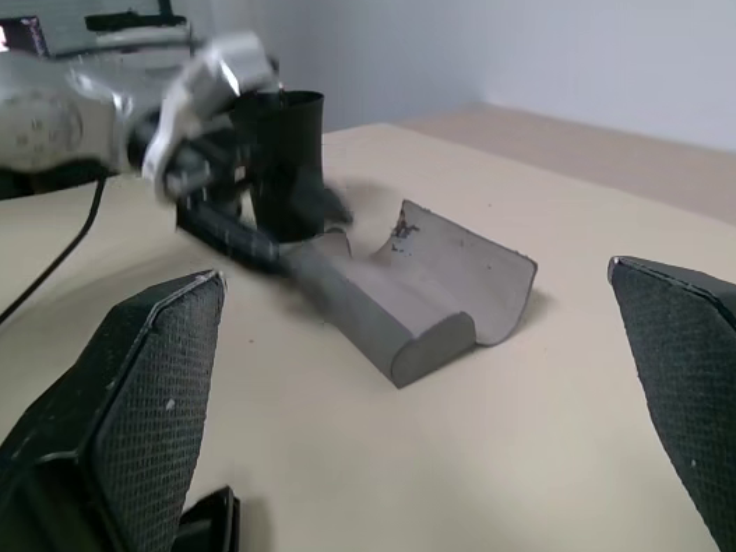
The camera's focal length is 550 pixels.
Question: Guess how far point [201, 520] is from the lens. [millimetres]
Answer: 208 mm

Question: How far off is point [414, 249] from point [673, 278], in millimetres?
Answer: 322 mm

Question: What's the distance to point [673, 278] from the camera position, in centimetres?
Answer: 8.3 cm

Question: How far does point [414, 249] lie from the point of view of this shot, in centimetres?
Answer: 40.4 cm

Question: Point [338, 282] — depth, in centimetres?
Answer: 33.8 cm

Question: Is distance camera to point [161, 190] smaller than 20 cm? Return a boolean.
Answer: False

